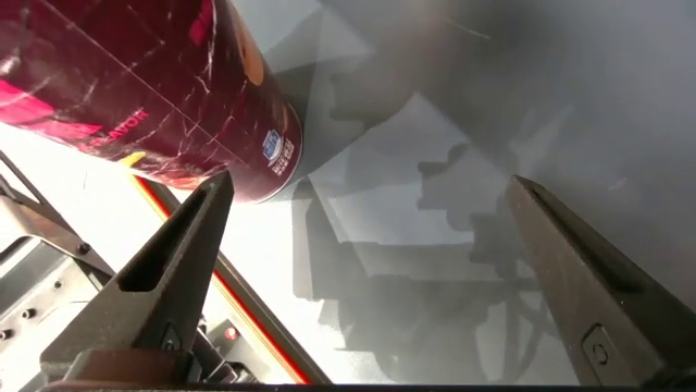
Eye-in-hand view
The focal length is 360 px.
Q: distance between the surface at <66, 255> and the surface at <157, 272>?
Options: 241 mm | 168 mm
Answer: 168 mm
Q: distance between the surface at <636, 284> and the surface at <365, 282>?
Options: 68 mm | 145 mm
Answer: 145 mm
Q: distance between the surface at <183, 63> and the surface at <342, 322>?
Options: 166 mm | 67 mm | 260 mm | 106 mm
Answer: 166 mm
